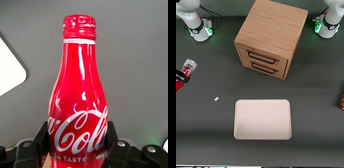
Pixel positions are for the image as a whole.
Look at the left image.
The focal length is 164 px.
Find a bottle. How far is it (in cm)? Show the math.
Pixel: (78, 98)
Edges: (51, 94), (104, 94)
Span in pixels = 104 - 51 = 53 px
Physical span ≈ 3.8 cm
Depth = focal length · physical span / span in pixels = 164 · 3.8 / 53 = 11.8 cm
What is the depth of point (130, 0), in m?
0.51
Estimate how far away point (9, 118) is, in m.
0.58
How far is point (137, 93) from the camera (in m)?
0.61
